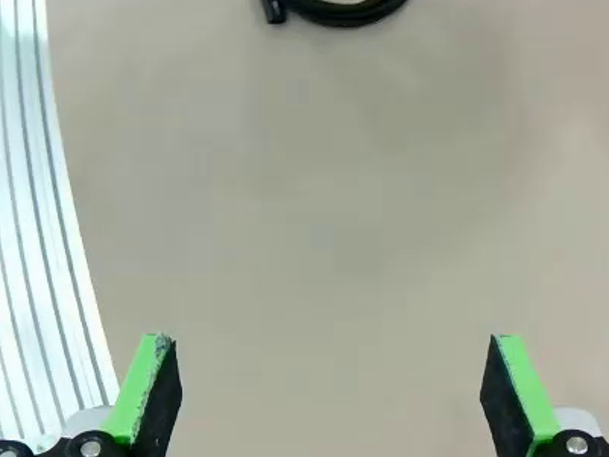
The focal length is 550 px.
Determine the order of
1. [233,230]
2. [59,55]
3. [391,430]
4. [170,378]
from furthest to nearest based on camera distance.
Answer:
[59,55]
[233,230]
[391,430]
[170,378]

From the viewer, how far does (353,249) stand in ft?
1.413

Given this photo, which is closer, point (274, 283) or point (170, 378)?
point (170, 378)

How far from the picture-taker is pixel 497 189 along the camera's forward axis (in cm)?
43.6

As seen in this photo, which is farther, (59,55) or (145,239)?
(59,55)

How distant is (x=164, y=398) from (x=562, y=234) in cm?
39.5

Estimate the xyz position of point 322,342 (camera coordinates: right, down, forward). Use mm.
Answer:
(14, 87, 416)

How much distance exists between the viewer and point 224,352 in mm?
418

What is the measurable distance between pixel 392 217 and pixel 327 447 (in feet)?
0.614

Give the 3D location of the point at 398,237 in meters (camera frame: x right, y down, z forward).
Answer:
(0.074, 0.007, 0.431)

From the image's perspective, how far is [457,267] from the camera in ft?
1.393

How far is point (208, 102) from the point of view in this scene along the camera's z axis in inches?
18.20

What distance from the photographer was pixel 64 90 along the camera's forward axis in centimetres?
47.3

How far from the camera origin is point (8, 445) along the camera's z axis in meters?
0.089

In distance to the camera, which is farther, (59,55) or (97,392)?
(97,392)

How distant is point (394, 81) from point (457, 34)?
8.1cm

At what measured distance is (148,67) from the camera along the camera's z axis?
473 millimetres

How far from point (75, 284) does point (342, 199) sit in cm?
33.3

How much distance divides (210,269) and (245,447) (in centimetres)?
14.3

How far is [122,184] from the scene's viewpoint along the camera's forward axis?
45.0 cm

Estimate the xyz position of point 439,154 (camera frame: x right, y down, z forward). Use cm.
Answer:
(11.2, -6.1, 44.4)

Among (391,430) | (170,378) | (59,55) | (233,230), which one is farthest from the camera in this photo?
(59,55)

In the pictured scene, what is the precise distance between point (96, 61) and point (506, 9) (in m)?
0.393
